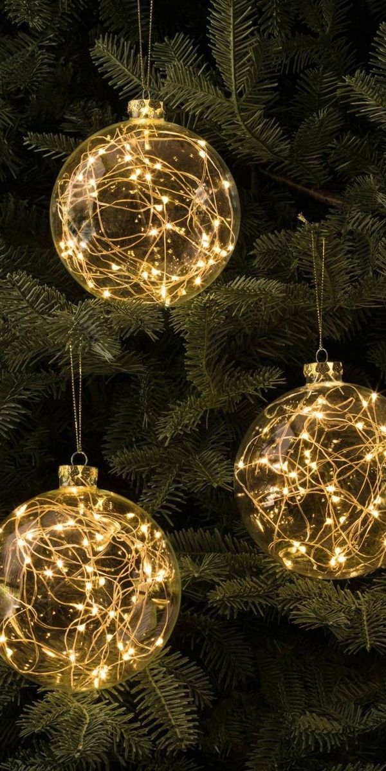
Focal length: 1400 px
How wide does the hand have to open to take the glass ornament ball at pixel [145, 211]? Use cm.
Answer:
Something like 9.6cm.
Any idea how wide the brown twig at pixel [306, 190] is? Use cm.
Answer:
My estimate is 0.4cm.
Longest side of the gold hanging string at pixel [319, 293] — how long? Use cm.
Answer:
7.5cm, roughly.
